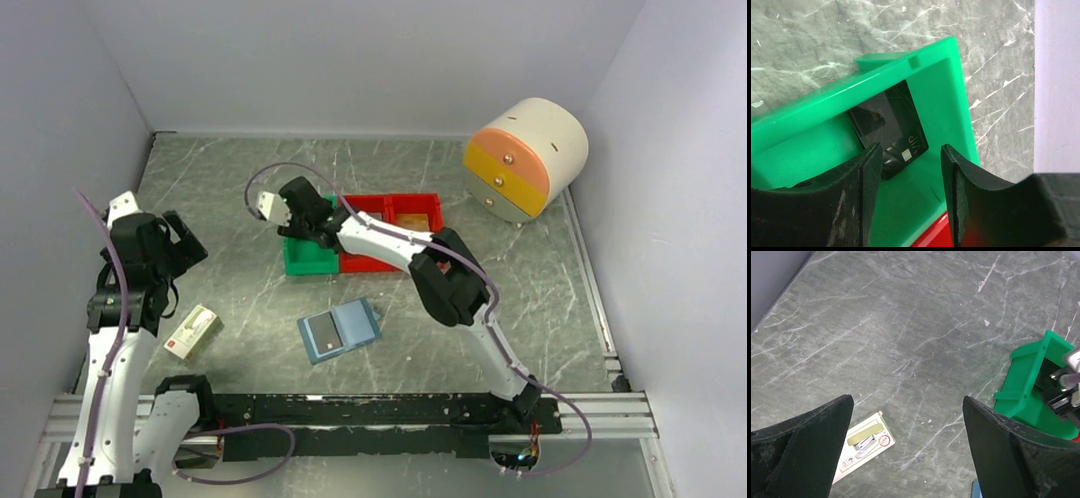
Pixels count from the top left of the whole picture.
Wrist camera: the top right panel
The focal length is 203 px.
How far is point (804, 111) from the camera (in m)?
0.082
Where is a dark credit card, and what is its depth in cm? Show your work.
Location: (887, 124)
Edge pixels: (864, 146), (919, 118)
Size in the image = √((919 - 864)² + (146 - 118)²) = 62 px
Actual size ≈ 5.6 cm
Depth = focal length · actual size / size in the image = 203 · 5.6 / 62 = 18.3 cm
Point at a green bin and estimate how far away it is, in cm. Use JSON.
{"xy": [941, 77], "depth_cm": 13.5}
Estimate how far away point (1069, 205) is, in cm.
3.2
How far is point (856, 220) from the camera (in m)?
0.086
